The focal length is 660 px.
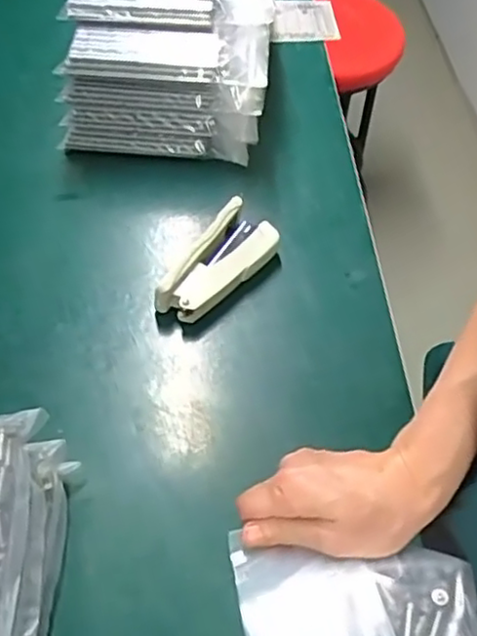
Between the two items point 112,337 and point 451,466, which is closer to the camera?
point 451,466

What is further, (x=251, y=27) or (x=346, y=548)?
(x=251, y=27)

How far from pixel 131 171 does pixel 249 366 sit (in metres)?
0.26

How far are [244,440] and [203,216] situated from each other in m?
0.22

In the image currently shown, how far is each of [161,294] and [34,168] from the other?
22.8 cm

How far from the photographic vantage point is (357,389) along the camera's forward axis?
522 mm

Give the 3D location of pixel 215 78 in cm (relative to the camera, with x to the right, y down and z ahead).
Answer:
(-2.1, -21.7, 58.4)

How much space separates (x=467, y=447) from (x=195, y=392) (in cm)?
21.8

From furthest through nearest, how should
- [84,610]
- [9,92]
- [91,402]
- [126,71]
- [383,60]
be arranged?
[383,60] > [9,92] > [126,71] > [91,402] > [84,610]

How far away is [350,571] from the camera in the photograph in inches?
14.28

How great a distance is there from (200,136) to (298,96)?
0.455 ft

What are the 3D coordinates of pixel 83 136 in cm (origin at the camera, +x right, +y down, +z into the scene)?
(-15.4, -18.1, 64.0)

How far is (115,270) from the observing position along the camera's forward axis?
22.60 inches

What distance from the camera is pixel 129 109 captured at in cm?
61.8

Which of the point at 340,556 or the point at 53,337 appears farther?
the point at 53,337

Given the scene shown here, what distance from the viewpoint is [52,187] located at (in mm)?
634

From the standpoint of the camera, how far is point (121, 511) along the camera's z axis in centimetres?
45.8

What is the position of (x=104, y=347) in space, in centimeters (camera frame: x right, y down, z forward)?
(-10.7, 2.3, 52.9)

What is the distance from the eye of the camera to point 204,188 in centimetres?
63.6

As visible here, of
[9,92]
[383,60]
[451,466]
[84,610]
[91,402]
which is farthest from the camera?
[383,60]

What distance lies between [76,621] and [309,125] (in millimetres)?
493

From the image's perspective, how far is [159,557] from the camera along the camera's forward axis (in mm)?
441

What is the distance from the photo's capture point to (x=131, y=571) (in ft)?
1.43
